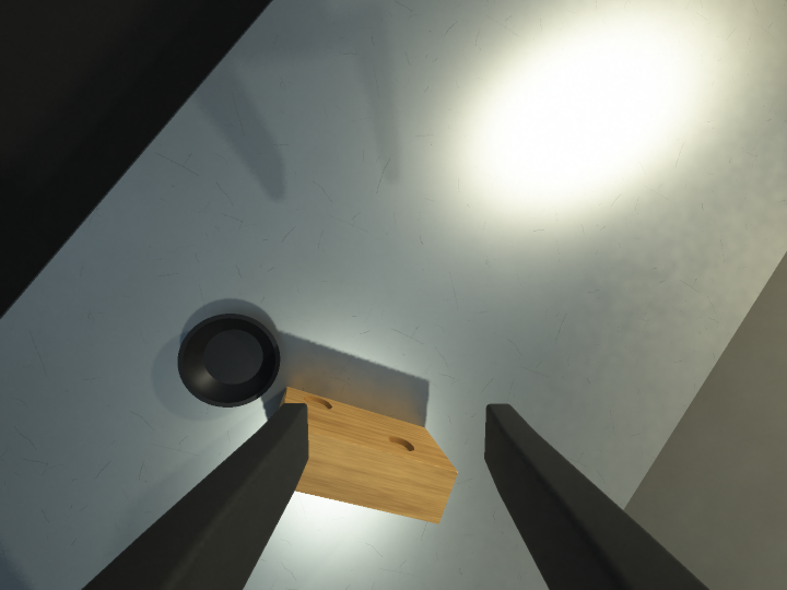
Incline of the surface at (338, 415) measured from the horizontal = 90 deg
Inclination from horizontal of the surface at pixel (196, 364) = 47 deg
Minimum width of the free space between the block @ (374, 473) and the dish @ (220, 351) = 1.3 centimetres
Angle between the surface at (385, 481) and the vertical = 90 deg
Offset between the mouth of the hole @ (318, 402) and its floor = 0.4 centimetres
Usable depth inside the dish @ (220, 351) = 1.3 centimetres
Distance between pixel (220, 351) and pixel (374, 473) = 15.2 centimetres
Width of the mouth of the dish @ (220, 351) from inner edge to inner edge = 6.6 centimetres
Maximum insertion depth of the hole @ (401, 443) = 0.5 centimetres
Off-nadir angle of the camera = 14 deg
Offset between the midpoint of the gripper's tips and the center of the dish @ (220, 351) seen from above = 9.2 centimetres
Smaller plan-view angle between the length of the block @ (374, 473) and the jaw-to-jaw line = 21 deg
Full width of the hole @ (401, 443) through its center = 2.1 centimetres
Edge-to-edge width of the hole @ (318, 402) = 2.4 centimetres
